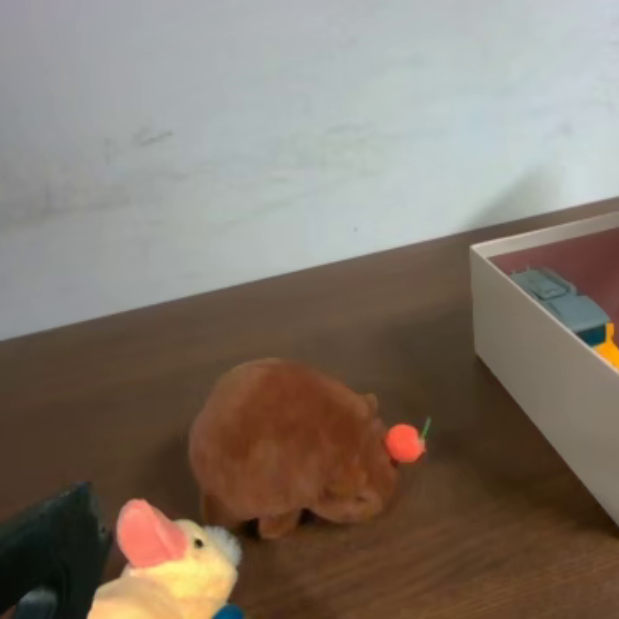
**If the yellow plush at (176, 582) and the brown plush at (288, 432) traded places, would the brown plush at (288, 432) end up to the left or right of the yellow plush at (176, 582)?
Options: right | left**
left

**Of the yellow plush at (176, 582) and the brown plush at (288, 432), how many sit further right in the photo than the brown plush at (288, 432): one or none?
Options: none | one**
none

